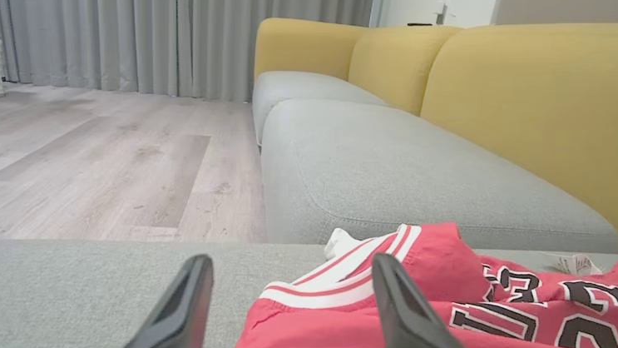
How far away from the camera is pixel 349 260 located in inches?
12.26

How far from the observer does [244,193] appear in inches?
60.31

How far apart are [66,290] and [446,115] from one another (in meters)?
1.374

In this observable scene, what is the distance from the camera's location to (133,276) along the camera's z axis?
0.315 meters

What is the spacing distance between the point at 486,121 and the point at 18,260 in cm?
118.6

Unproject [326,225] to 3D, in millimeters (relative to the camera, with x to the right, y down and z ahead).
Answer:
(26, 77, 608)

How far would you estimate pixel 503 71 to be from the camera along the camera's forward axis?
1184 millimetres

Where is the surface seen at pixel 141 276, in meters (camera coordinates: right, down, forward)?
(-0.136, 0.083, 0.316)

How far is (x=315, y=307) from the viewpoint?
0.277m

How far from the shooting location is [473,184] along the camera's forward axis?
0.723 meters

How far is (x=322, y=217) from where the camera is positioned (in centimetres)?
61.9

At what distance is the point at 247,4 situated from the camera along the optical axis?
337.7 cm

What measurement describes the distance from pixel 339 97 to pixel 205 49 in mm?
2052

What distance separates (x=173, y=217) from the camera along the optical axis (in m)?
1.264

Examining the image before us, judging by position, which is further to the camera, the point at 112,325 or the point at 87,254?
the point at 87,254

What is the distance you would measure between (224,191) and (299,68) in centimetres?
145.3

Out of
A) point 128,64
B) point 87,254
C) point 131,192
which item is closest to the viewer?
point 87,254

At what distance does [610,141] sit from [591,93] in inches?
4.62

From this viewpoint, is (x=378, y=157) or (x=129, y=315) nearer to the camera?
(x=129, y=315)

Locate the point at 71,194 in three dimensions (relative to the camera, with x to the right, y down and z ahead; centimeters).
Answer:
(-80.6, 6.7, 134.6)

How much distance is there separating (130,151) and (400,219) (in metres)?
1.605

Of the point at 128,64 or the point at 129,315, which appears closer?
the point at 129,315

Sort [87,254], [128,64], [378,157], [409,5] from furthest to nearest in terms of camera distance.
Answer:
[128,64] > [409,5] > [378,157] > [87,254]
